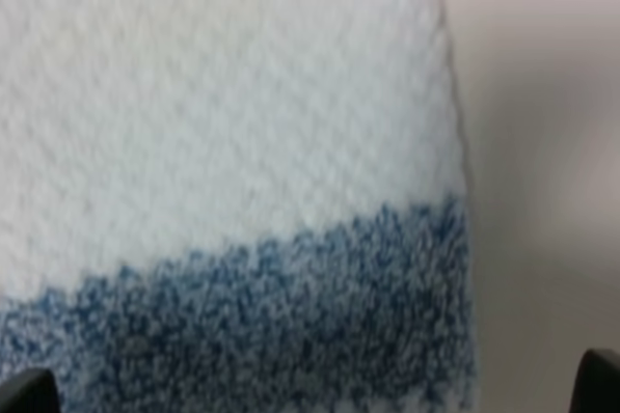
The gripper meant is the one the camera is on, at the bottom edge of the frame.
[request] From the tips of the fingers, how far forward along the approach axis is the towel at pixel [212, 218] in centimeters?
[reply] 4
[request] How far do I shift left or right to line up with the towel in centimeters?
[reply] left by 2
